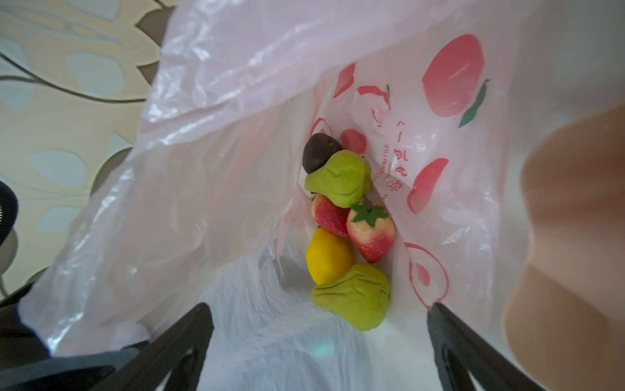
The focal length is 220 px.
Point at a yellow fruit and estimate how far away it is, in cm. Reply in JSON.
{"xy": [330, 261], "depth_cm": 28.9}
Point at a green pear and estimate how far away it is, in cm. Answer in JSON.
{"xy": [341, 180], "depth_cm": 25.3}
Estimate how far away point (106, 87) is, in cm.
34.4
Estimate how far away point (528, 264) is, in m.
0.129
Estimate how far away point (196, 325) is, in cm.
8.3
